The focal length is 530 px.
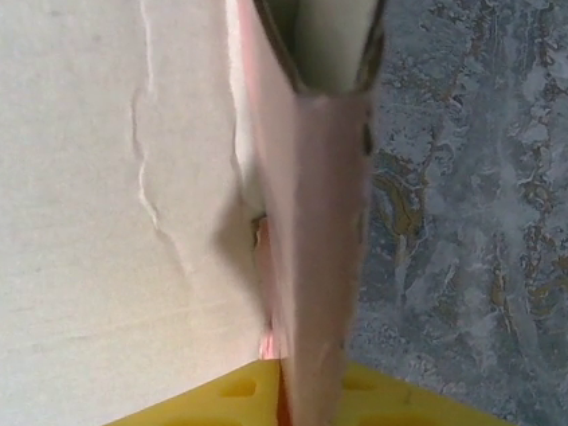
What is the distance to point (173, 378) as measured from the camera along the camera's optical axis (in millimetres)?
141

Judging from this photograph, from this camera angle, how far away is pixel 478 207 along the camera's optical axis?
17.3cm

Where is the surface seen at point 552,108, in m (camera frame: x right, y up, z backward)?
(0.100, 0.039, -0.191)

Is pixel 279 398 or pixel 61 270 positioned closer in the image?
pixel 279 398

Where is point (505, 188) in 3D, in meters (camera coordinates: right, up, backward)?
(0.076, 0.008, -0.177)

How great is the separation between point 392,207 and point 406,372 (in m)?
0.05

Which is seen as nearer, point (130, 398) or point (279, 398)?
point (279, 398)

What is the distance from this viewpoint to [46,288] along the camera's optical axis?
0.13 m

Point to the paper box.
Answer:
(38, 202)

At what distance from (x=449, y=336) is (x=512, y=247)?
0.123 feet

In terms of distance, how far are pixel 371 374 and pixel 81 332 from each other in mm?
85

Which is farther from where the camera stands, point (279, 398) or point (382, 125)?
point (382, 125)

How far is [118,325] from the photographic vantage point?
0.14 metres

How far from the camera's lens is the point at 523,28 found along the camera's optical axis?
0.20m

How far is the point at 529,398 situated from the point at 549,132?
93mm

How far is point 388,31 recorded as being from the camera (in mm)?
197

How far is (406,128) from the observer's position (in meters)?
0.18

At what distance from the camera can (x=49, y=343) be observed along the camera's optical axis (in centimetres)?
13.7
